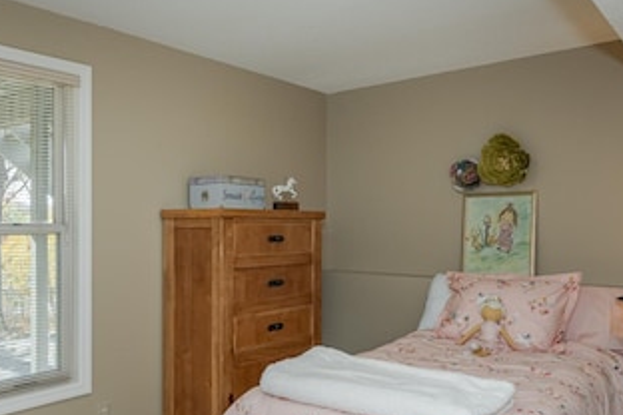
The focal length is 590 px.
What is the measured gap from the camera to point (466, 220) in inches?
160

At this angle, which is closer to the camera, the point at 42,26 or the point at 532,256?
the point at 42,26

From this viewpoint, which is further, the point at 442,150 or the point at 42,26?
the point at 442,150

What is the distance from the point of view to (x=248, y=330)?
11.1 ft

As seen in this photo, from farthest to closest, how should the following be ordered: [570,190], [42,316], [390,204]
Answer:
1. [390,204]
2. [570,190]
3. [42,316]

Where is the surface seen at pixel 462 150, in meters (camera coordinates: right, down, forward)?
(1.00, -0.38, 4.13)

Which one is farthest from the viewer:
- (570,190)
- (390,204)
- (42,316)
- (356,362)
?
(390,204)

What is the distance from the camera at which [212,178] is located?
3.48 m

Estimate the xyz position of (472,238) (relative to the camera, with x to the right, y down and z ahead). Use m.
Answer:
(1.05, 0.21, 4.02)

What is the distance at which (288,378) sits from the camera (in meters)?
2.28

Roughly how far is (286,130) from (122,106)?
145 centimetres

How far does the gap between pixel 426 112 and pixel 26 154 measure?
2.68 m

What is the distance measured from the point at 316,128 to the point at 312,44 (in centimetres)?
121

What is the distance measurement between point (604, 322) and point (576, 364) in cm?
62

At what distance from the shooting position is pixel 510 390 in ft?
7.07

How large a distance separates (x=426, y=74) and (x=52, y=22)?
8.26ft

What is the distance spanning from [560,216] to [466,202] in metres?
0.58

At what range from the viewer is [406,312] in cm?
415

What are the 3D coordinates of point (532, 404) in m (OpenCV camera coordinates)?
(0.80, 0.72, 2.21)

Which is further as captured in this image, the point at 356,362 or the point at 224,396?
the point at 224,396

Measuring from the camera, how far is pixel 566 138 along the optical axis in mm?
3784

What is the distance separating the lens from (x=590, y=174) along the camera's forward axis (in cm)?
370

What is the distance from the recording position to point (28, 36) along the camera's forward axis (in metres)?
2.81
